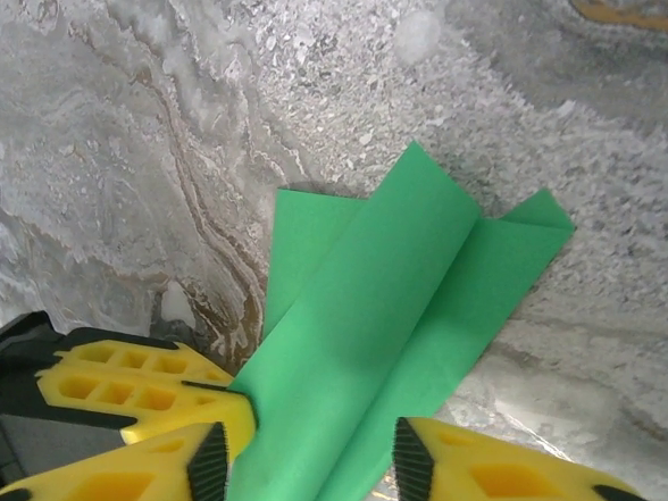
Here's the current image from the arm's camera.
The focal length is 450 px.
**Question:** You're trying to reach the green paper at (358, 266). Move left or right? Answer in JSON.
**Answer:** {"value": "right"}

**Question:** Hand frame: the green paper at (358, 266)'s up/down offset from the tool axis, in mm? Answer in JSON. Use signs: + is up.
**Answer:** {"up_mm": 26}

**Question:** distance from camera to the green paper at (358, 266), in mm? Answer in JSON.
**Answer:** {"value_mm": 111}

